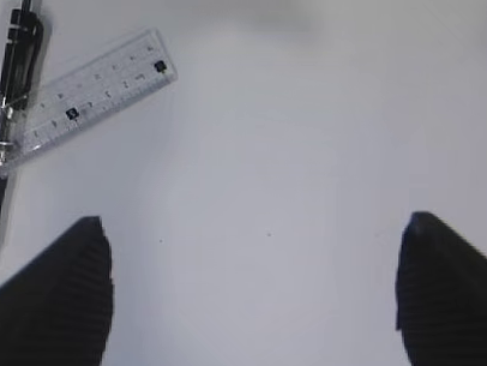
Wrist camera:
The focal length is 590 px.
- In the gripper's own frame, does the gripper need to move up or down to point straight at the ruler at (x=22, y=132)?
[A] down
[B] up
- A
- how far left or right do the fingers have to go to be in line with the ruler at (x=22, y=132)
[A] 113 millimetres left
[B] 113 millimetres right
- A
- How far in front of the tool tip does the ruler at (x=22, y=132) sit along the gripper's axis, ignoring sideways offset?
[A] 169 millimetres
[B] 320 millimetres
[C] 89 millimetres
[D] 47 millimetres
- A
